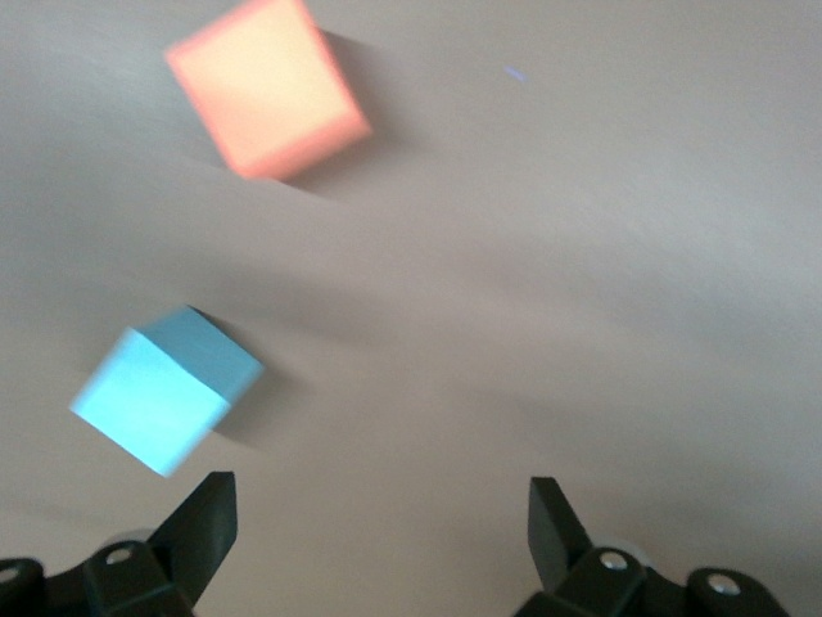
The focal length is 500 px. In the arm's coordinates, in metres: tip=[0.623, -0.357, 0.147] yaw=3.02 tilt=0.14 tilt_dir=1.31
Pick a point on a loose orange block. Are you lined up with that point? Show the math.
Loose orange block: pixel (263, 88)
Spot straight below the gripper: (403, 358)
Error right in the picture ≈ -0.056 m
Error up in the picture ≈ 0.146 m
Picture right, in the arm's axes = (cos(yaw), sin(yaw)) = (cos(3.02), sin(3.02)) = (-0.993, 0.121)
Picture up, in the arm's axes = (-sin(yaw), cos(yaw)) = (-0.121, -0.993)
Move = error right × picture right + error up × picture up = -0.056 × (-0.993, 0.121) + 0.146 × (-0.121, -0.993) = (0.038, -0.152) m
Target = tip + move = (0.623, -0.357) + (0.038, -0.152) = (0.661, -0.509) m
Distance to move = √(0.038² + (-0.152)²) = 0.157 m
Lined up (within 0.02 m)? 0.157 ≥ 0.02, so no
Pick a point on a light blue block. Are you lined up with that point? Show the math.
Light blue block: pixel (161, 392)
Spot straight below the gripper: (403, 358)
Error right in the picture ≈ -0.124 m
Error up in the picture ≈ 0.001 m
Picture right, in the arm's axes = (cos(yaw), sin(yaw)) = (cos(3.02), sin(3.02)) = (-0.993, 0.121)
Picture up, in the arm's axes = (-sin(yaw), cos(yaw)) = (-0.121, -0.993)
Move = error right × picture right + error up × picture up = -0.124 × (-0.993, 0.121) + 0.001 × (-0.121, -0.993) = (0.123, -0.016) m
Target = tip + move = (0.623, -0.357) + (0.123, -0.016) = (0.746, -0.373) m
Distance to move = √(0.123² + (-0.016)²) = 0.124 m
Lined up (within 0.02 m)? 0.124 ≥ 0.02, so no
